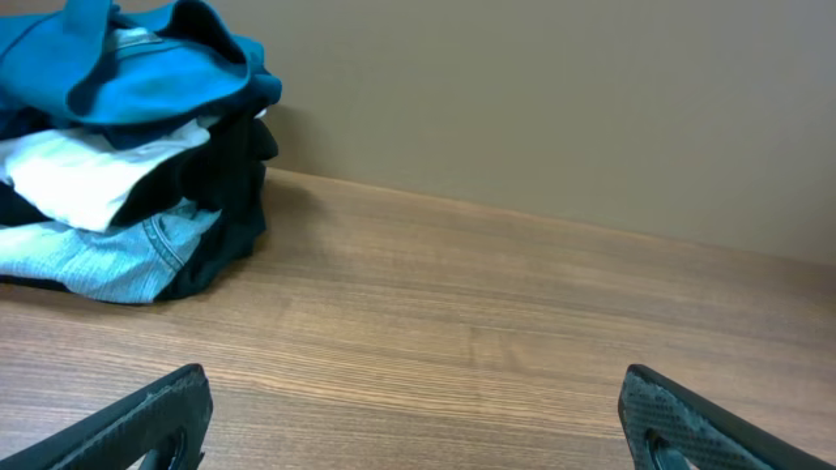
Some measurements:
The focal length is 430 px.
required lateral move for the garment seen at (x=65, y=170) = left
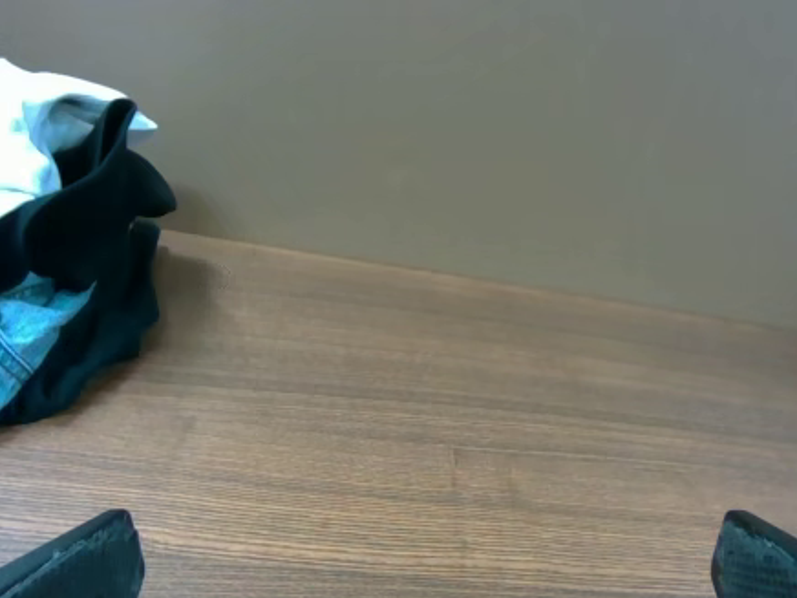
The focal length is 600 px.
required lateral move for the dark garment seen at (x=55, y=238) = left
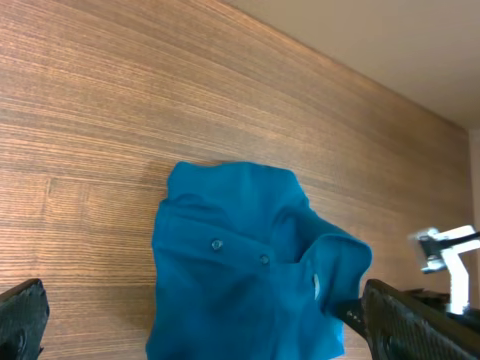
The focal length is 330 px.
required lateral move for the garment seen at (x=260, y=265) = right
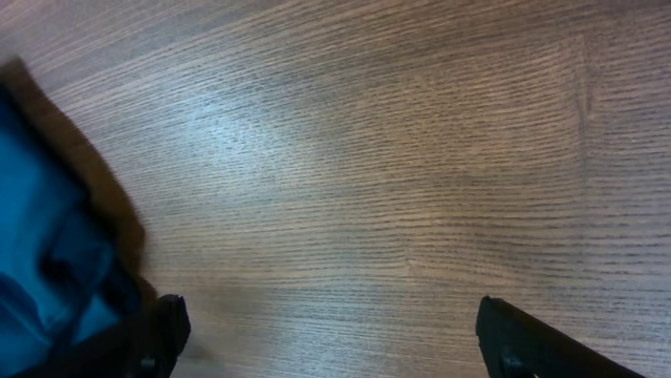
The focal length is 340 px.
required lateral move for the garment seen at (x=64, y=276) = left
